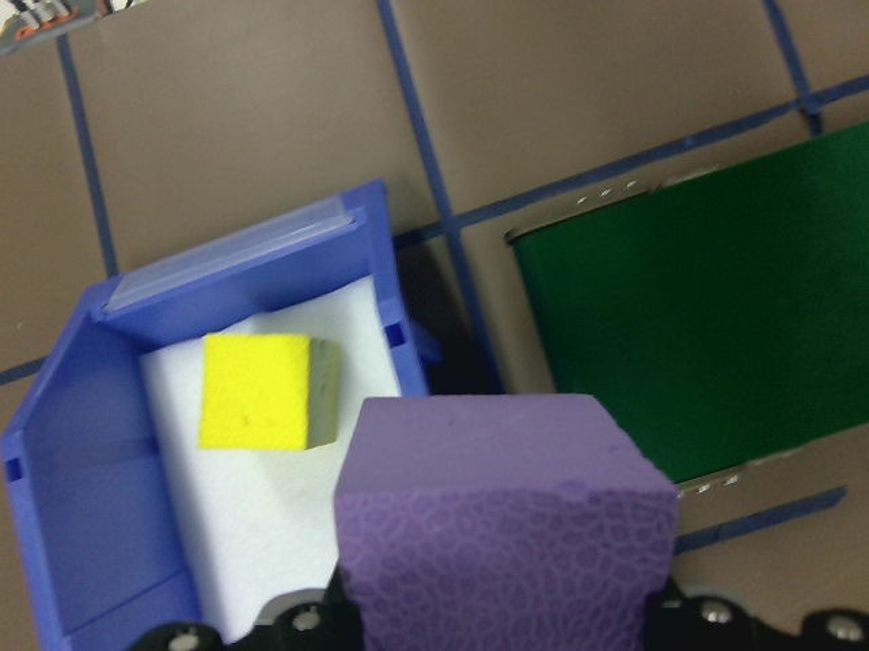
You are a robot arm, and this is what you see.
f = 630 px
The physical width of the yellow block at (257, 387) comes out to 6 cm.
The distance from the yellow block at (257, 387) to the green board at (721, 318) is 25 cm.
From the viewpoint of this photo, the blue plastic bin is 33 cm away.
